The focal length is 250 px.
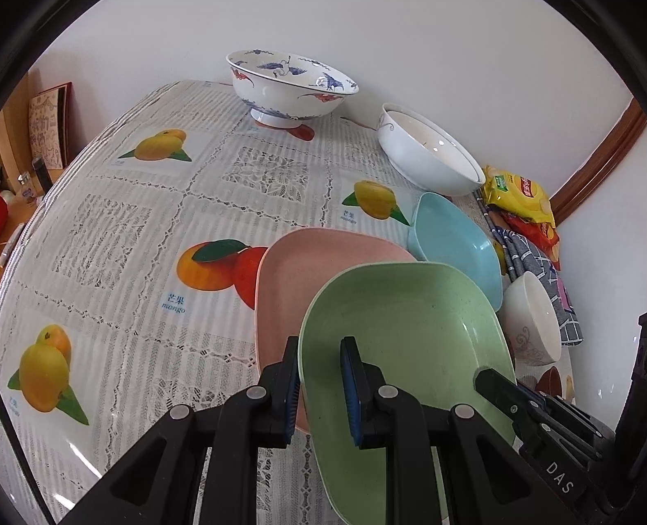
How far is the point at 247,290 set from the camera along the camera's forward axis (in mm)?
171

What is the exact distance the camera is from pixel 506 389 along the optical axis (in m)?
0.111

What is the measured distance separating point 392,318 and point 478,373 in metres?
0.078

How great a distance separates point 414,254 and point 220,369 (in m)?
0.190

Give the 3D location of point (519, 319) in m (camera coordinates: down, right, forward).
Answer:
(0.058, 0.214, 0.209)

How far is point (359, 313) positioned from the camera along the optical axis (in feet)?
0.479

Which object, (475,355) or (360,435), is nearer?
(360,435)

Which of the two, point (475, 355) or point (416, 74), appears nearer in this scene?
point (475, 355)

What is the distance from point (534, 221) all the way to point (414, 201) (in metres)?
0.322

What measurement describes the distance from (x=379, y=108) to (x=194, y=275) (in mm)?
425

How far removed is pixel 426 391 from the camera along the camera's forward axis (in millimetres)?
132

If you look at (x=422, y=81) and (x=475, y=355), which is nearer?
(x=475, y=355)

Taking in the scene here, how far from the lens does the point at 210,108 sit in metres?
0.278

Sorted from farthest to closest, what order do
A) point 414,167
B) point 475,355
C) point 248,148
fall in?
point 414,167, point 248,148, point 475,355

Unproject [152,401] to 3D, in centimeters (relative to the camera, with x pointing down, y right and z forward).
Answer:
(7.9, -10.1, 10.6)

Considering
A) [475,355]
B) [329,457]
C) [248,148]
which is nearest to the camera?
[329,457]

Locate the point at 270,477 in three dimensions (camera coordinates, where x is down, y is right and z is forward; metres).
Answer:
(0.126, -0.031, 0.106)

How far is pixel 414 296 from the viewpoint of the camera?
16.6 centimetres

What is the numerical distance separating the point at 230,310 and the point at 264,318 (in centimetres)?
3.2

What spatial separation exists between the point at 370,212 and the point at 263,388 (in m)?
0.221

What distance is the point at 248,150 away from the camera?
0.251 meters

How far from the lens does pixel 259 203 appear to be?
0.700 feet

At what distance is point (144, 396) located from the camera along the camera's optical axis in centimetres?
10.5
